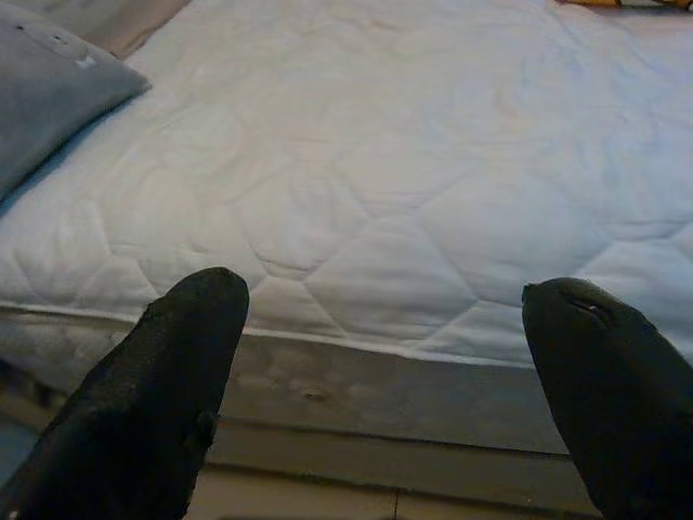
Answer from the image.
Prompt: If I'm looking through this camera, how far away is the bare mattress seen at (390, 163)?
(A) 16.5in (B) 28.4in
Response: (A)

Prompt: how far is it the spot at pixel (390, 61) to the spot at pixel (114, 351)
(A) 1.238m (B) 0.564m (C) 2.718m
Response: (B)

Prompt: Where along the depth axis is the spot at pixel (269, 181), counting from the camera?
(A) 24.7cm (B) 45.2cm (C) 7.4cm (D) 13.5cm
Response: (B)

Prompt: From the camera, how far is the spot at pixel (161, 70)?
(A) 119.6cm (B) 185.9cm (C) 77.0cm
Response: (C)

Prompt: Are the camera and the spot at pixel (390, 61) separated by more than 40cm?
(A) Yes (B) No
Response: (A)

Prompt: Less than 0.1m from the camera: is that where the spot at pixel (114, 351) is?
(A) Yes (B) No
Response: (A)

